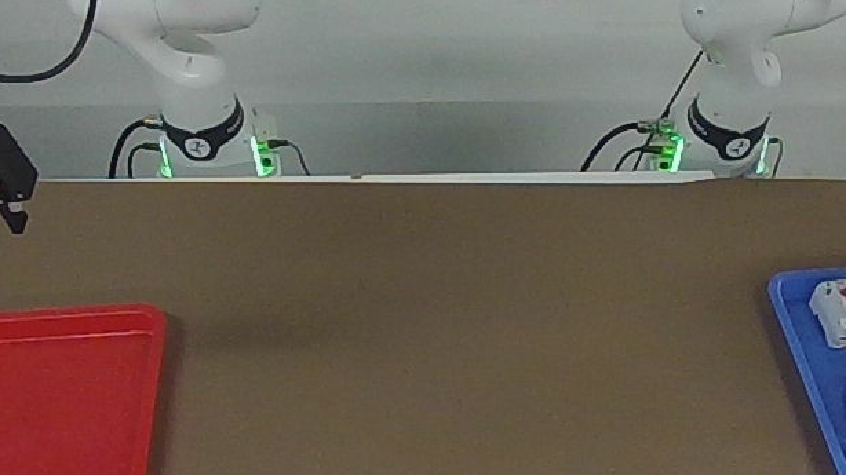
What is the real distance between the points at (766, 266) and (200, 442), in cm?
77.3
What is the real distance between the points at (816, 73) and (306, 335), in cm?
137.2
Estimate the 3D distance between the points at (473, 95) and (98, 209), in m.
0.934
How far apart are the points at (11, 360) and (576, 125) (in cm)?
133.3
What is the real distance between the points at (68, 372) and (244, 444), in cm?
24.8
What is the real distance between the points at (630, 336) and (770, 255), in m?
0.250
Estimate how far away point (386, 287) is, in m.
1.133
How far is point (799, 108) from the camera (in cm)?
195.0
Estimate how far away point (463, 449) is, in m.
0.989
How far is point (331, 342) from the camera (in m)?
1.074
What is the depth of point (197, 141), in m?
1.273
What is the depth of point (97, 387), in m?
1.024
